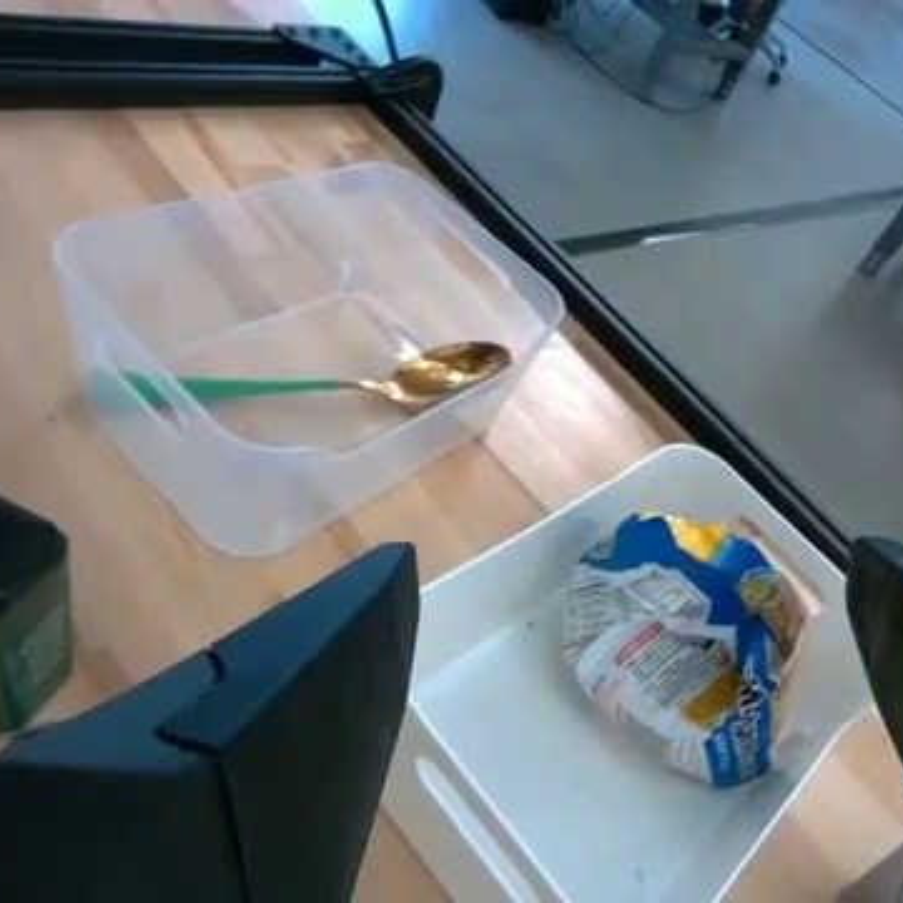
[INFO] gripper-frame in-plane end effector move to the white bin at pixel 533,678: Left: 0.030 m, then down: 0.164 m
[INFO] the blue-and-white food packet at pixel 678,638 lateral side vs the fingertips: Right
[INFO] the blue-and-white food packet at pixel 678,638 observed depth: 0.313 m
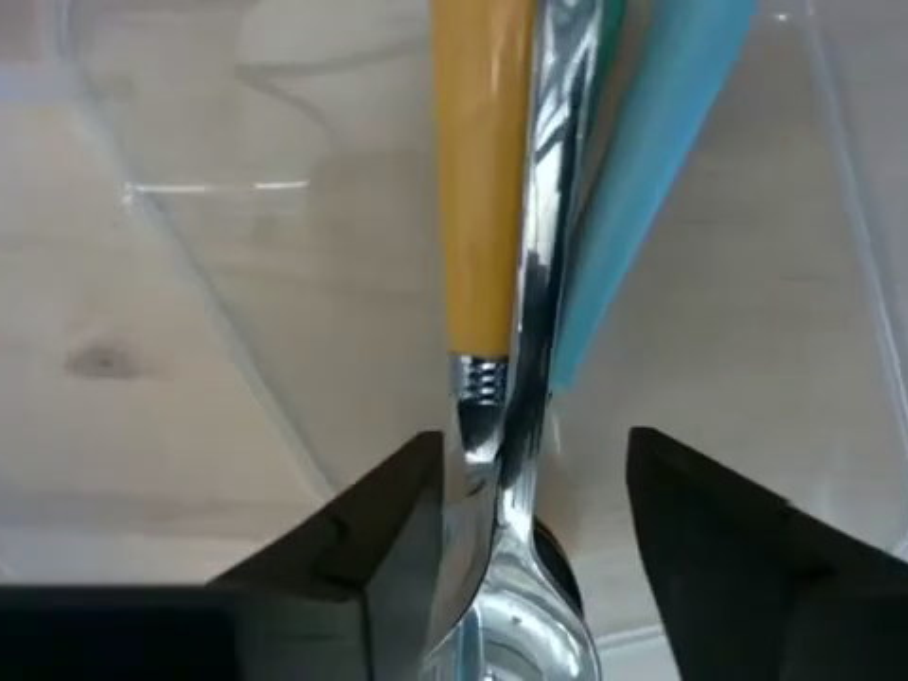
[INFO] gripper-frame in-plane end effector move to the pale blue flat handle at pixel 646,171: Right: 0.013 m, then up: 0.049 m
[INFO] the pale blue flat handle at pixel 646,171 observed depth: 0.087 m
